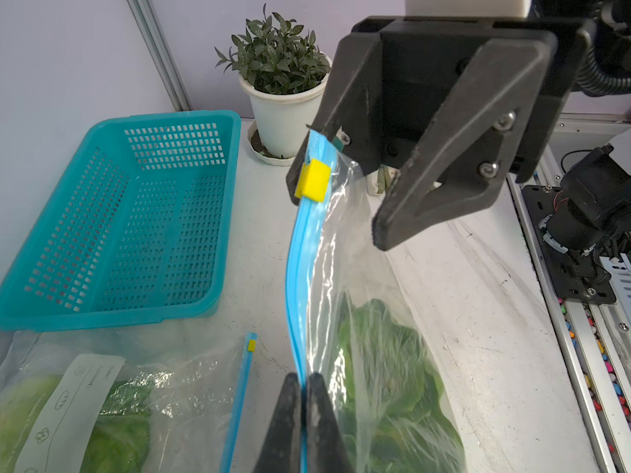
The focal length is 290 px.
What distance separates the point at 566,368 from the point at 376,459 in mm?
303

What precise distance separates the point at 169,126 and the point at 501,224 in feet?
1.960

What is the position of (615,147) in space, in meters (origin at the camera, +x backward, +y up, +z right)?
(-0.353, 0.100, 0.360)

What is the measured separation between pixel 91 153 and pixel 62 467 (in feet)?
1.351

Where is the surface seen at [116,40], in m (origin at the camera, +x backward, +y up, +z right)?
(-0.509, 0.338, -0.366)

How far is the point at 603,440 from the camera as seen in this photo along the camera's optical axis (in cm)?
33.9

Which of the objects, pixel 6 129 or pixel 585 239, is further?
pixel 585 239

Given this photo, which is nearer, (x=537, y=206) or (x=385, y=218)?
(x=385, y=218)

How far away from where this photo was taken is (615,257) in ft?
1.492

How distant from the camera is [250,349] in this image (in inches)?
14.88

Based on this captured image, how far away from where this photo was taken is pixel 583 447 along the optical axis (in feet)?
1.098

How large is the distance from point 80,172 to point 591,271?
77.8 centimetres

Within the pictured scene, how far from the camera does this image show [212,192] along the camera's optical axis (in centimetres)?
53.6

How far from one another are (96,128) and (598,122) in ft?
3.232

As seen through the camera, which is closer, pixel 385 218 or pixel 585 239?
pixel 385 218

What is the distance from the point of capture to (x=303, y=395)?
0.087 m

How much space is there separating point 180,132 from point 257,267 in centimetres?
27.4

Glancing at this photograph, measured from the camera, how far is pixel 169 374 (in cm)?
37.8

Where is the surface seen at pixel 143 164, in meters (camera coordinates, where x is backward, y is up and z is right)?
(-0.545, 0.131, -0.332)

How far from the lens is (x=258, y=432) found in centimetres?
34.5

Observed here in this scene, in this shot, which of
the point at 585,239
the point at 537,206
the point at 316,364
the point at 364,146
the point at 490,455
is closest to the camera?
the point at 316,364

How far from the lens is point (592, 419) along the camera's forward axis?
349mm

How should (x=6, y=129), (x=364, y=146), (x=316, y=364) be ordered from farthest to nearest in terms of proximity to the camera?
1. (x=6, y=129)
2. (x=364, y=146)
3. (x=316, y=364)
